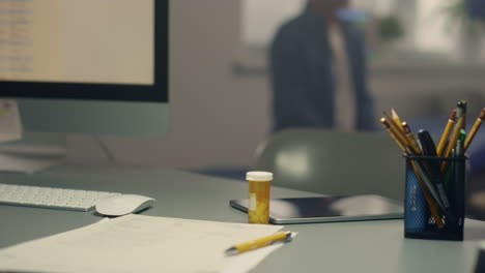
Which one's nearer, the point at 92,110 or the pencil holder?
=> the pencil holder
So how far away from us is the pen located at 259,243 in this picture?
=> 1.40 metres from the camera.
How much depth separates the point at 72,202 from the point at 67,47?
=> Close to 0.34 metres.
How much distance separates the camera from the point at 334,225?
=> 1.58 metres or so.
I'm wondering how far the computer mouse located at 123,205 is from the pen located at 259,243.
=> They're about 0.31 metres apart.
